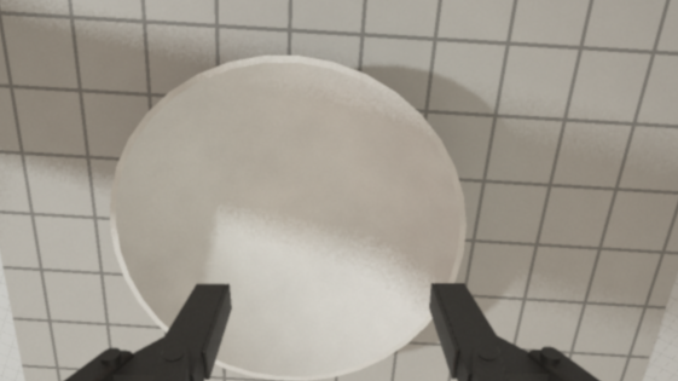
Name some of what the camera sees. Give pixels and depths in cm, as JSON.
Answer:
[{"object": "bowl", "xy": [290, 213], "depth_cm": 27.9}]

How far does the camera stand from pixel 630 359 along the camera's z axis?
31.8 centimetres

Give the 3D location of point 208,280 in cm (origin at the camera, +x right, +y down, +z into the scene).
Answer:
(-7.6, 5.2, 28.0)

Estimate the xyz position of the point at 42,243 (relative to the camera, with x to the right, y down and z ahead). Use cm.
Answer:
(-18.0, 3.2, 29.0)

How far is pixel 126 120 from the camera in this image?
26.4 centimetres

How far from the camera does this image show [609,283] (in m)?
0.299

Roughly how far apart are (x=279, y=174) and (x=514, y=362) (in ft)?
0.584

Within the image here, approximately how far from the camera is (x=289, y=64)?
0.213 metres

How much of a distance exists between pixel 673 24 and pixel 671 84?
30mm

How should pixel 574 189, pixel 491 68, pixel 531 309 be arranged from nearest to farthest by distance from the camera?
pixel 491 68, pixel 574 189, pixel 531 309

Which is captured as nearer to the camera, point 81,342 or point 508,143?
point 508,143

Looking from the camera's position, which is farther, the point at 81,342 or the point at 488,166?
the point at 81,342

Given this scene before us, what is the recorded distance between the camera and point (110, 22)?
9.69 inches

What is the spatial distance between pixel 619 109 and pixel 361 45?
14.2cm

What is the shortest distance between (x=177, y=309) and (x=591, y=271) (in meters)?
0.245

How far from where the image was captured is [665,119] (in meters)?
0.264

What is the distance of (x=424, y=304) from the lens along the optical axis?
25.9 cm

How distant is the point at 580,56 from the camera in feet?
0.827
